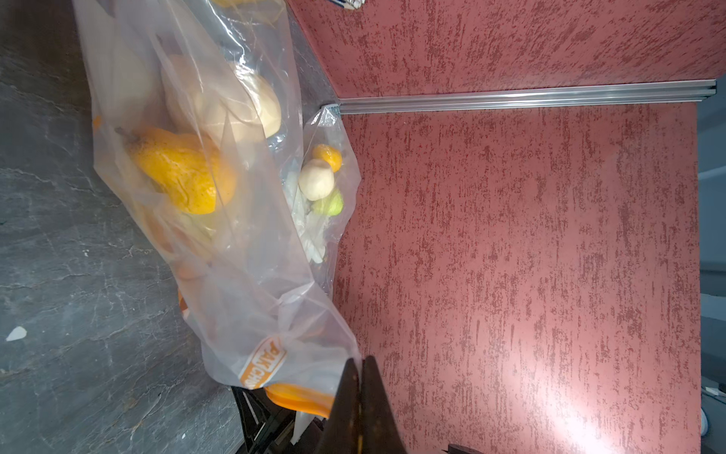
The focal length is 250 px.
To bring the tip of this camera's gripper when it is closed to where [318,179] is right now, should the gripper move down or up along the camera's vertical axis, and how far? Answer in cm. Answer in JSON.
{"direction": "up", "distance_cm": 13.9}

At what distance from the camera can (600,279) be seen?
661 mm

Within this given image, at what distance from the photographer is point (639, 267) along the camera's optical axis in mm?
645

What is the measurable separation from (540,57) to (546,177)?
11.21 inches

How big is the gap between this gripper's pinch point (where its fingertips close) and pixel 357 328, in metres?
0.734

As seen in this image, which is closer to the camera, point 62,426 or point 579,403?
point 62,426

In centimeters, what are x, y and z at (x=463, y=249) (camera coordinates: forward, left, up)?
(73.9, -29.8, -6.4)

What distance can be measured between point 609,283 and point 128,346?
0.957 meters

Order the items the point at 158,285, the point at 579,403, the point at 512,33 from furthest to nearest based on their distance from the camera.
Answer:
1. the point at 579,403
2. the point at 512,33
3. the point at 158,285

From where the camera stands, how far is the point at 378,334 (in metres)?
0.771

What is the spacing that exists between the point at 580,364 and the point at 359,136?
85.6 centimetres

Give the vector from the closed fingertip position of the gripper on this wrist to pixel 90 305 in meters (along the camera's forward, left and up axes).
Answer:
(0.115, 0.223, -0.011)

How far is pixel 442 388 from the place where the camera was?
722 mm

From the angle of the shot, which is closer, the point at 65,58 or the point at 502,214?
the point at 65,58

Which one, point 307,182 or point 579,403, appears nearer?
point 307,182

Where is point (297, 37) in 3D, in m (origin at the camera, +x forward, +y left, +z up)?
(0.505, 0.125, 0.349)

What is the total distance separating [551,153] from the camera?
2.327 feet

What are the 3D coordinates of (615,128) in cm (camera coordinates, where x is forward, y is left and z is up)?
(68.0, -68.1, 24.2)

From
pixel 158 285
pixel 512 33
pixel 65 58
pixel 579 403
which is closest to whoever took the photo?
pixel 65 58

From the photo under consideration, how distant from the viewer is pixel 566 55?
568 millimetres

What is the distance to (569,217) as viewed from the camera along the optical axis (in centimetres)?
68.8

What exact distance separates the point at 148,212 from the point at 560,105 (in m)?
0.942

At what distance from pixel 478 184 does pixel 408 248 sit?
10.54 inches

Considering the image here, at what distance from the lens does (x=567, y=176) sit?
0.696 metres

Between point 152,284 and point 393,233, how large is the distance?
2.018 ft

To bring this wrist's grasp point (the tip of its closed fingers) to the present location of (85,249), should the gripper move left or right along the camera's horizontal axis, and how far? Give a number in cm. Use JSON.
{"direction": "left", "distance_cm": 22.1}

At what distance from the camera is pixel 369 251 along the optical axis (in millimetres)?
798
